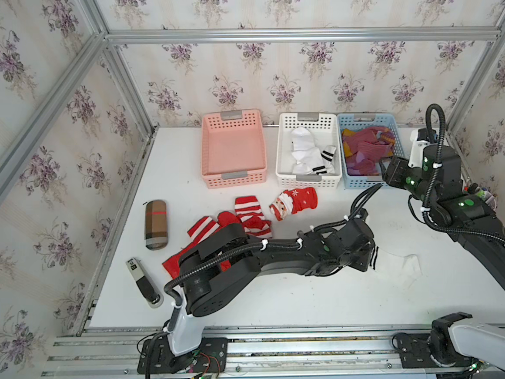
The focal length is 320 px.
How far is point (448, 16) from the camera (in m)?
0.95
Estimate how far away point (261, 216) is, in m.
0.96
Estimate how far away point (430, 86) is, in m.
1.14
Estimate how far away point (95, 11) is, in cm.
87.8
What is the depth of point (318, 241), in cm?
66.4
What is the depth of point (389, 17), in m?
0.96
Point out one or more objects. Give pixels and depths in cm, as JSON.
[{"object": "brown plaid glasses case", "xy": [156, 234], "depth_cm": 90.8}, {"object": "aluminium base rail", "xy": [254, 353], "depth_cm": 75.5}]
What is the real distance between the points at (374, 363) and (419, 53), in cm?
91.1
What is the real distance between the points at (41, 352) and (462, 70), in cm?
141.0
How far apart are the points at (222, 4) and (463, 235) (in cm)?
84.7
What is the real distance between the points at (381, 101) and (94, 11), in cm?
95.6
